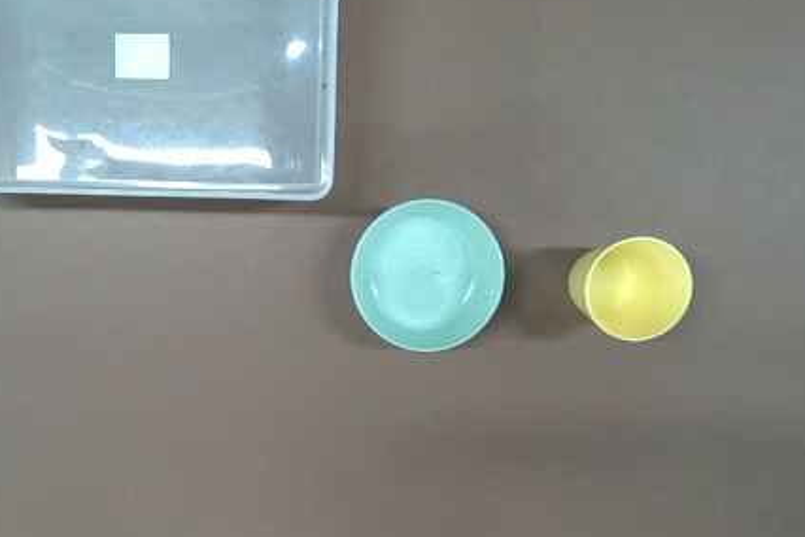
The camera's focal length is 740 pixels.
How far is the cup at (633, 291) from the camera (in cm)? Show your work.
Physical size ≈ 8.1 cm
Edge pixels: (617, 242), (649, 339)
Size in the image = sqrt((649 - 617)^2 + (339 - 242)^2) = 102 px
Distance from the camera = focal length * physical size / size in the image = 740 * 8.1 / 102 = 58.8 cm
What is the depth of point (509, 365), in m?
0.627
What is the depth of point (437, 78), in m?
0.595
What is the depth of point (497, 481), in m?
0.641
